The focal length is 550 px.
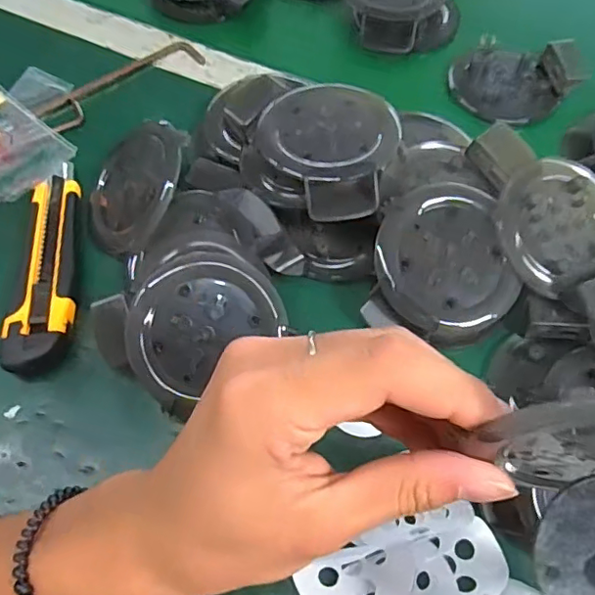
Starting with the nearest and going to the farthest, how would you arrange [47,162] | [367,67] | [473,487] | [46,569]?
[473,487]
[46,569]
[47,162]
[367,67]

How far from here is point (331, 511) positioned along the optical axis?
16.9cm

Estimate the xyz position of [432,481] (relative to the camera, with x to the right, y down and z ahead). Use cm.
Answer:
(4.3, 5.9, 16.9)

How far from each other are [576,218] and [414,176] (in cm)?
10.4

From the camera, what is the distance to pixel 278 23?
1.773ft

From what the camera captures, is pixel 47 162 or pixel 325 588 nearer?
pixel 325 588

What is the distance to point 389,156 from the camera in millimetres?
358

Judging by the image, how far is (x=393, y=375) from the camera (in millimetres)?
148

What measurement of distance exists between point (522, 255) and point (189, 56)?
31.2cm

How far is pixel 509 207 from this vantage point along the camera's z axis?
1.107ft

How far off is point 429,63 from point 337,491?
447mm

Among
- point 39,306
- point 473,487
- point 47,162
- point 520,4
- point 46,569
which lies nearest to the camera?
point 473,487

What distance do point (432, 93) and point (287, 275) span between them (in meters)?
0.27

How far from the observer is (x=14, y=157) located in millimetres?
403

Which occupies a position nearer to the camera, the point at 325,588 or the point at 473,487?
the point at 473,487

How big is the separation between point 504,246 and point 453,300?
1.76 inches

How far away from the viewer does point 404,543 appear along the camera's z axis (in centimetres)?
27.2

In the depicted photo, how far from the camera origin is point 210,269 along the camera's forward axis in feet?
1.04

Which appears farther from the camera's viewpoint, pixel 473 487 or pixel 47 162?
pixel 47 162

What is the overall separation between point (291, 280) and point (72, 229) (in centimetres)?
15.2

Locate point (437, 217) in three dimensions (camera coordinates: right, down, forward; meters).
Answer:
(0.085, -0.046, 0.339)

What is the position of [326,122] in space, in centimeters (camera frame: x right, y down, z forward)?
(1.9, -10.9, 36.7)

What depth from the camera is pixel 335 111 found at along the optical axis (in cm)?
37.4
